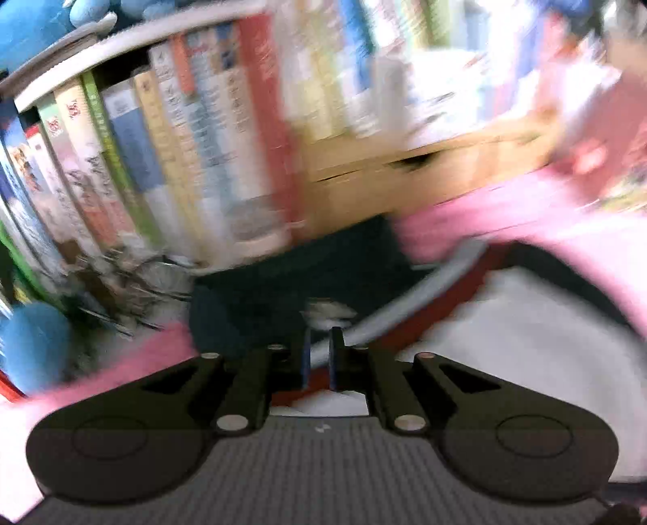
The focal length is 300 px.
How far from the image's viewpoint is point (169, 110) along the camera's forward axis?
0.657 ft

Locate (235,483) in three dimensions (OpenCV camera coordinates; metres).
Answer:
(-0.017, 0.040, 0.046)

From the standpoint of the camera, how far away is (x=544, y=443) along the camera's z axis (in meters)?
0.047

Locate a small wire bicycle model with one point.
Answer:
(142, 283)

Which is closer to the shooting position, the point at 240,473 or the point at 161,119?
the point at 240,473

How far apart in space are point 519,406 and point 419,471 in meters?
0.033

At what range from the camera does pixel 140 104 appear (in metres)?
0.184

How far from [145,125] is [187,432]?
23.8cm

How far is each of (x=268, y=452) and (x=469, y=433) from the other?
4.3 cm

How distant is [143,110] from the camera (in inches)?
7.44

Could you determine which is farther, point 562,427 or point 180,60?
point 180,60

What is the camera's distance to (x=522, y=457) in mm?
45

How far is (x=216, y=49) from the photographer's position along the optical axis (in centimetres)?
18.8

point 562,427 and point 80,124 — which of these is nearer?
point 562,427

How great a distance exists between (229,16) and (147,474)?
0.909 ft

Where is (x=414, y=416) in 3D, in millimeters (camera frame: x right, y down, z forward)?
(21, 34, 64)

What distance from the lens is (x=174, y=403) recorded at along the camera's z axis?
2.58 inches

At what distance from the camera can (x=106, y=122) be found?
0.577ft
